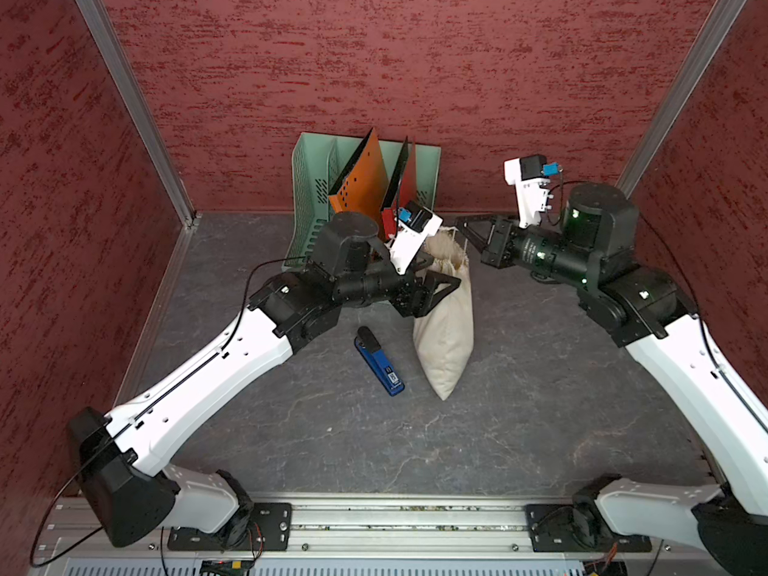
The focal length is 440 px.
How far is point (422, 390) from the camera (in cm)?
91.7
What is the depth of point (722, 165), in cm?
86.8
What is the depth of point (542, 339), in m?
0.99
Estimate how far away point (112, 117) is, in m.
0.93
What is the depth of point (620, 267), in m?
0.49
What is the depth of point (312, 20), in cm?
86.0
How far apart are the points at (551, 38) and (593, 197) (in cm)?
57.1
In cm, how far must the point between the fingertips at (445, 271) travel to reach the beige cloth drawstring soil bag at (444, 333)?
18.4
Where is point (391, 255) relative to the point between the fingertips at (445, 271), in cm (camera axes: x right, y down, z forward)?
-8.3, -2.4, -5.2
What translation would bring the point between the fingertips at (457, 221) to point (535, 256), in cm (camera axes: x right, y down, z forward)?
7.9, 5.1, -9.6
